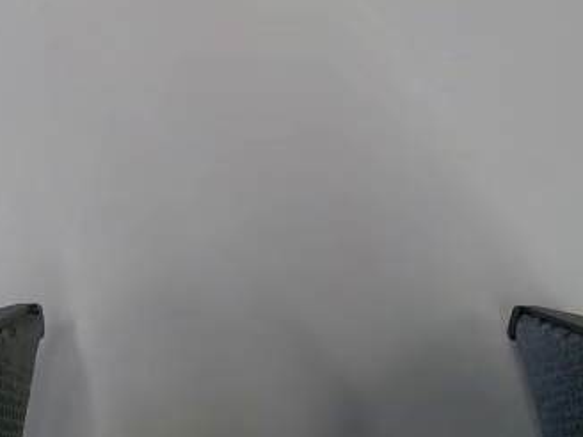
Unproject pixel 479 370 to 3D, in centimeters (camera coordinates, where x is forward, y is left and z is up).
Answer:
(10.6, -2.8, -2.3)

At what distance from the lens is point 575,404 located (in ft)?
0.277

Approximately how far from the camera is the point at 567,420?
85mm

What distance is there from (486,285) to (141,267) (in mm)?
57

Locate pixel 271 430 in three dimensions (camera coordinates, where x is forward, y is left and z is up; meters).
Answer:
(0.099, 0.003, -0.031)

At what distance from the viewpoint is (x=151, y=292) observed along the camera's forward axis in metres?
0.114

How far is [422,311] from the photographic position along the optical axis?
0.113 meters

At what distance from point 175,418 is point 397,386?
1.30 inches

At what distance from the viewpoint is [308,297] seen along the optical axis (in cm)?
11.6

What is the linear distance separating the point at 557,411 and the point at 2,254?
0.091 metres

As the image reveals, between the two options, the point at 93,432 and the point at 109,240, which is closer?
the point at 93,432

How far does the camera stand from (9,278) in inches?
4.58

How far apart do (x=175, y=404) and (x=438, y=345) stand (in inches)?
1.62

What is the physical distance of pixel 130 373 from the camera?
0.103 m

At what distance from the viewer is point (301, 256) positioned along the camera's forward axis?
0.400ft

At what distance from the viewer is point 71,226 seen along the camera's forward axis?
125mm

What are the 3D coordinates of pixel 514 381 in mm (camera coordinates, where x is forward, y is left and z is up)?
(105, -32, -24)

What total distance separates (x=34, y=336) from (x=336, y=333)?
1.83 inches
